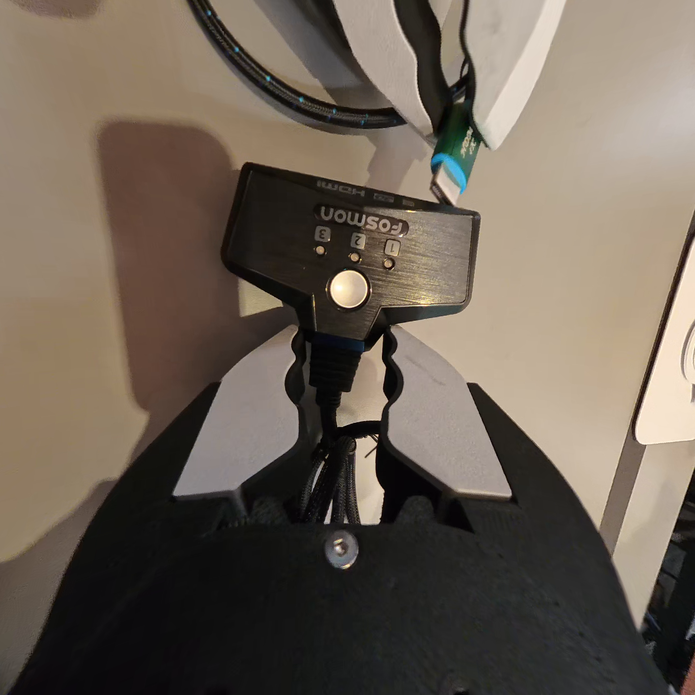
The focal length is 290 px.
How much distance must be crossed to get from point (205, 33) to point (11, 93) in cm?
7.2

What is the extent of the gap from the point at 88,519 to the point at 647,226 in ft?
1.410

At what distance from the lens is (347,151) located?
0.146 meters

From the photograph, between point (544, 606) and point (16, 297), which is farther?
point (16, 297)

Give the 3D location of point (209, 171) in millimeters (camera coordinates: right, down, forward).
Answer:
(-60, -76, 126)

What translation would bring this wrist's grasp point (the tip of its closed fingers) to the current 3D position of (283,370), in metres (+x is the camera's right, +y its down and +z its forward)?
(-0.021, 0.016, -0.047)

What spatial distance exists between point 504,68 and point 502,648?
0.451 feet

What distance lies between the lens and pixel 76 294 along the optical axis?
117 mm

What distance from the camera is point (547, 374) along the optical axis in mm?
236

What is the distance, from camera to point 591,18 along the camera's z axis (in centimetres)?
18.4

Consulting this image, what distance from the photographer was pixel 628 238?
241 millimetres

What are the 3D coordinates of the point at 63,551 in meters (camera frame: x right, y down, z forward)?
(-0.128, 0.092, 0.132)

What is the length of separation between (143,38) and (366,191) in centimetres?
10.4

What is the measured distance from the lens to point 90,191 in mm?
113

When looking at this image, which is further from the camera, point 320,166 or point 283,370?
point 320,166

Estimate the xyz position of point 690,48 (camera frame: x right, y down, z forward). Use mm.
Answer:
(264, -230, 224)

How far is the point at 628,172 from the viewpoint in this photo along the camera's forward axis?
225mm

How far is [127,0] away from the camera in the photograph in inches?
4.19

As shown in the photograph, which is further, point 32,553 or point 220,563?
point 32,553

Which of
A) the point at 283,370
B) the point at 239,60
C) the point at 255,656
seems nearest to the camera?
the point at 255,656

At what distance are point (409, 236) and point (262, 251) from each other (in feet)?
0.179

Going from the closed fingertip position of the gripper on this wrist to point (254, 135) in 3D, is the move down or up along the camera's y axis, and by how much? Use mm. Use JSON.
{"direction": "up", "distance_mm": 86}

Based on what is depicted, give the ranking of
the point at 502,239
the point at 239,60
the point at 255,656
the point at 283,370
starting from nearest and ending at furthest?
the point at 255,656 < the point at 283,370 < the point at 239,60 < the point at 502,239

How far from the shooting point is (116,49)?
0.108 metres

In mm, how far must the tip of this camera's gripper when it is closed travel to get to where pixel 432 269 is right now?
51

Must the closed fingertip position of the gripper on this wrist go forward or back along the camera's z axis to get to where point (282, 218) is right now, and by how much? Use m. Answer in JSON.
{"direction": "back", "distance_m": 0.040}
